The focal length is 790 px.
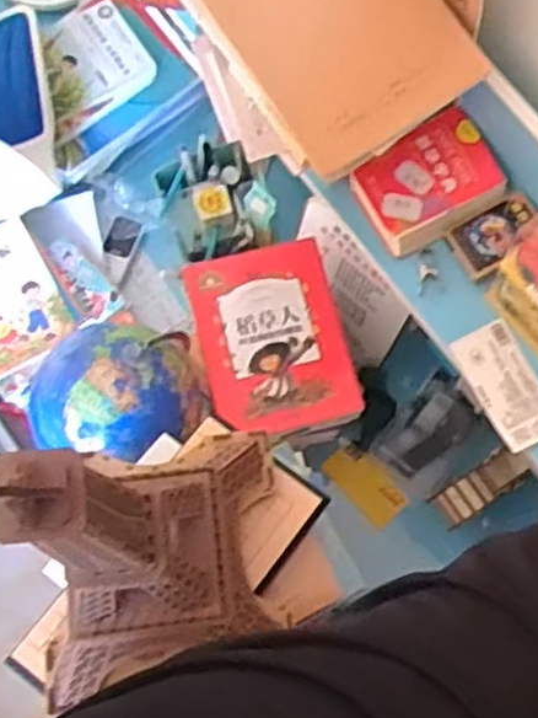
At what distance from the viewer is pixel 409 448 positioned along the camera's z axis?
1.123 metres

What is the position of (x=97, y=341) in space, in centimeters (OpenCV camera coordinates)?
(-18.5, -1.8, 88.0)

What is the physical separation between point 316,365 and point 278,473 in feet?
0.832

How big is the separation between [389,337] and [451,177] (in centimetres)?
31.7

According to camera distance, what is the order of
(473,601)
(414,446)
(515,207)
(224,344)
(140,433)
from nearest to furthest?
(473,601) < (515,207) < (140,433) < (224,344) < (414,446)

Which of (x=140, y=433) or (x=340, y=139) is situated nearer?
(x=340, y=139)

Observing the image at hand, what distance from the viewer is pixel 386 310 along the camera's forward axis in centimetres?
103.6

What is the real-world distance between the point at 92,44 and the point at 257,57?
61.3 centimetres

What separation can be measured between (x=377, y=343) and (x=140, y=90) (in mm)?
542

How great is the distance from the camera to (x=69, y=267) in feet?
3.850

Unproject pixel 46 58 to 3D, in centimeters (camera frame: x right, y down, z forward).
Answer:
(-30.7, -41.5, 115.1)

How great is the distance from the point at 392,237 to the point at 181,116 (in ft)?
2.022

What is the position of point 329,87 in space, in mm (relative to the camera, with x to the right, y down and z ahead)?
(54, -233, 695)

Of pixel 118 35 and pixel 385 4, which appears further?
pixel 118 35

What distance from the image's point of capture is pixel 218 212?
113.2 centimetres

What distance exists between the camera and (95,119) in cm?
123.2

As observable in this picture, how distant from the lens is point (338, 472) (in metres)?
1.114

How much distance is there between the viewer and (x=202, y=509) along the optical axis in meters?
0.588

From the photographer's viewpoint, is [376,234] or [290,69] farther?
[376,234]

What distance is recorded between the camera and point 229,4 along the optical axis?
26.77 inches

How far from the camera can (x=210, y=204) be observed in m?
1.138

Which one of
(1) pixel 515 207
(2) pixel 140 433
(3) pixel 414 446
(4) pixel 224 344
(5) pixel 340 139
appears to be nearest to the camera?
(5) pixel 340 139

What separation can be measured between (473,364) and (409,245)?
133 millimetres
